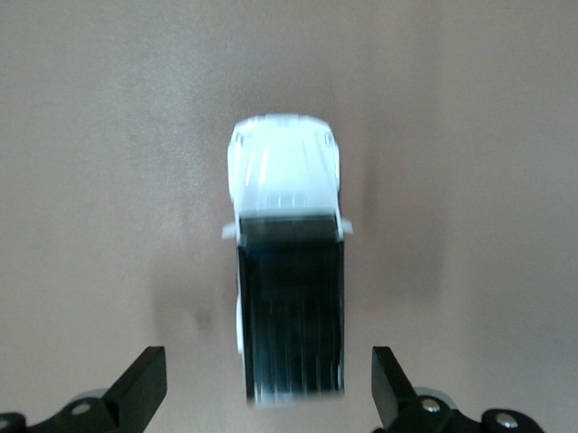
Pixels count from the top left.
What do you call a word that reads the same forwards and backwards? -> A word that reads the same both ways is called a palindrome.
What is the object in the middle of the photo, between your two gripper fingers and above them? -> A toy vehicle.
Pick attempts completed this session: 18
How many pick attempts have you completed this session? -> I have completed 18 pick attempts this session.
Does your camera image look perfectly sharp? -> No, the image looks somewhat blurry.
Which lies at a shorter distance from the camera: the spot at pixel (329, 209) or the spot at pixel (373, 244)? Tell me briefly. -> I'd say the spot at pixel (329, 209).
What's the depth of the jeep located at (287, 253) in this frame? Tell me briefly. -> It's about 5.3 in away.
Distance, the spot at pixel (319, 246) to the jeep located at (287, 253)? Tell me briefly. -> I'd say 0.5 in.
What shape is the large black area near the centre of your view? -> It is roughly a long rectangle.
